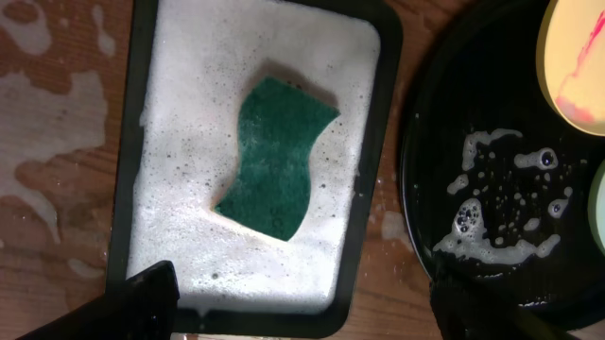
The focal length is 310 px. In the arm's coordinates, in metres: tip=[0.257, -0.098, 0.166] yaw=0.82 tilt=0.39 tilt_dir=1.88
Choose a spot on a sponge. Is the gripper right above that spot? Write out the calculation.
Sponge: pixel (273, 161)
Where the gripper would land: (265, 191)
Error right in the image ≈ 0.006 m
Error up in the image ≈ 0.022 m
Image right, in the arm's axes = (cos(yaw), sin(yaw)) = (cos(0.82), sin(0.82)) = (0.682, 0.731)
Image up, in the arm's axes = (-sin(yaw), cos(yaw)) = (-0.731, 0.682)
Move = error right × image right + error up × image up = 0.006 × (0.682, 0.731) + 0.022 × (-0.731, 0.682) = (-0.012, 0.019) m
New position = tip + move = (0.257, -0.098) + (-0.012, 0.019) = (0.245, -0.079) m
Distance to move = √((-0.012)² + 0.019²) = 0.022 m
Lined up (within 0.02 m)? 0.022 ≥ 0.02, so no
